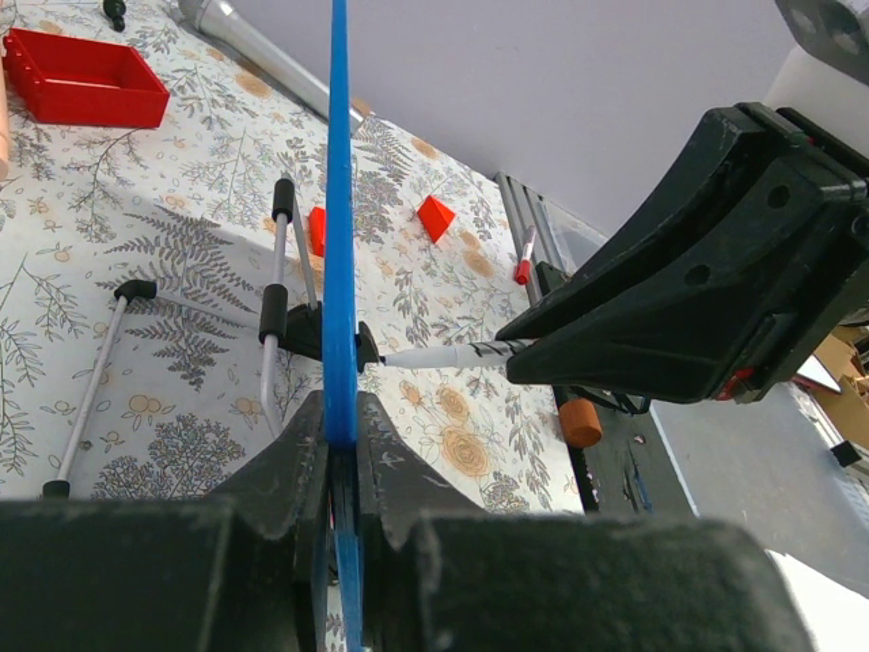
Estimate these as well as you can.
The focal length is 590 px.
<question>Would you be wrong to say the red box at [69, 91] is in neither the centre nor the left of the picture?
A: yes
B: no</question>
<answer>A: yes</answer>
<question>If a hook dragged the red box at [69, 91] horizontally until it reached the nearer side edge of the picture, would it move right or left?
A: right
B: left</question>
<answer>B: left</answer>
